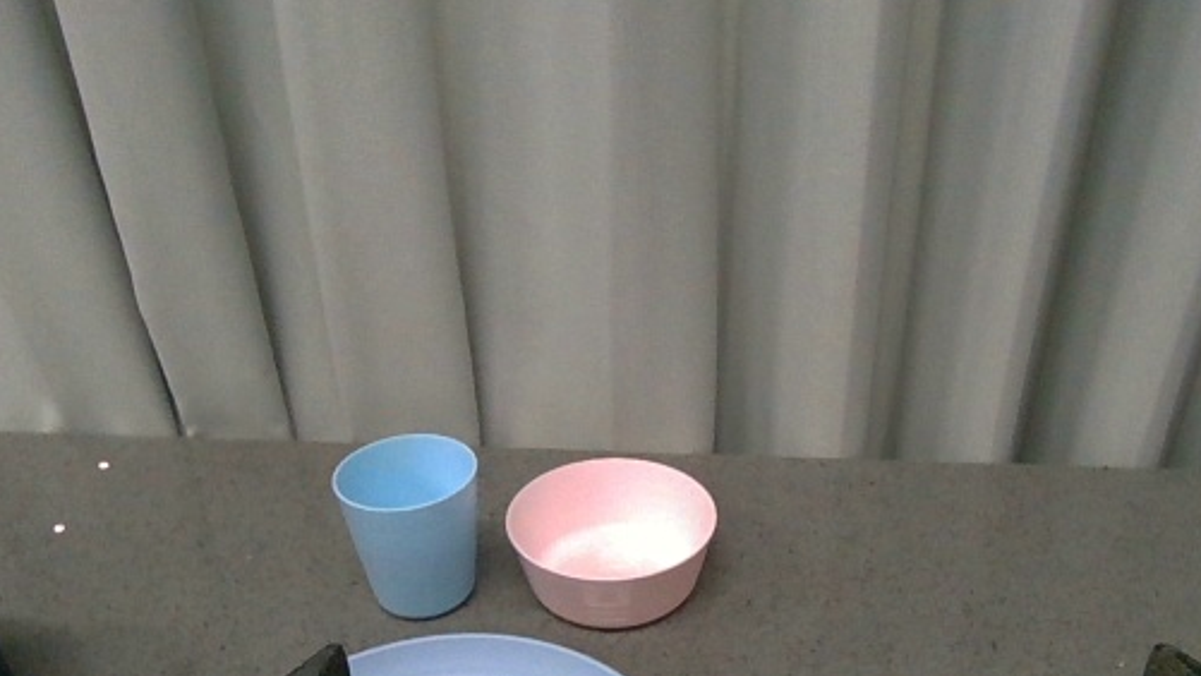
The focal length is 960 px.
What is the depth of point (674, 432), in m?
0.690
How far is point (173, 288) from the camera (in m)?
0.636
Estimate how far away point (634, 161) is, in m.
0.578
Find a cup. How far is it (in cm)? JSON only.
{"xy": [425, 516], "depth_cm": 49.3}
